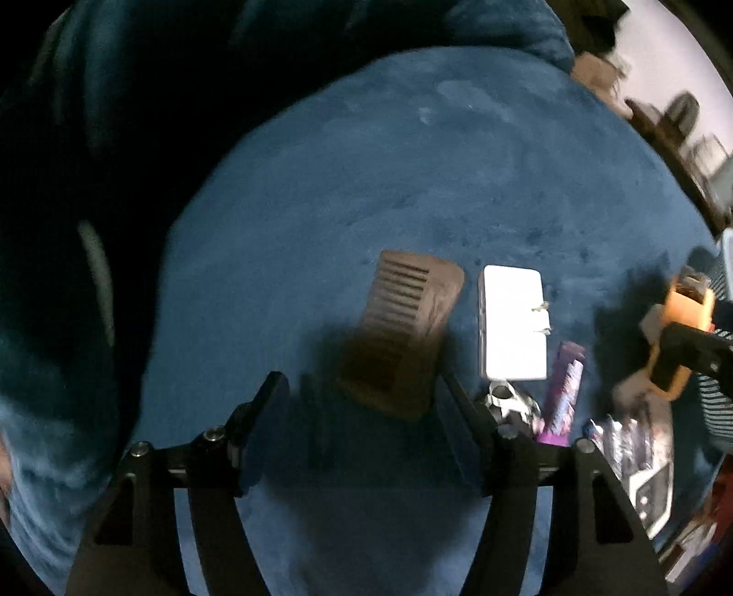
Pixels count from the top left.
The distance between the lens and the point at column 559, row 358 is 13.3 centimetres.
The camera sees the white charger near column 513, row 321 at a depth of 13.1 centimetres.
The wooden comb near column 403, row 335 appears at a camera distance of 14.0 centimetres.
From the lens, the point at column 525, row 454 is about 6.3 centimetres away.
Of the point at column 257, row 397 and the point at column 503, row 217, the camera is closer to the point at column 257, row 397.
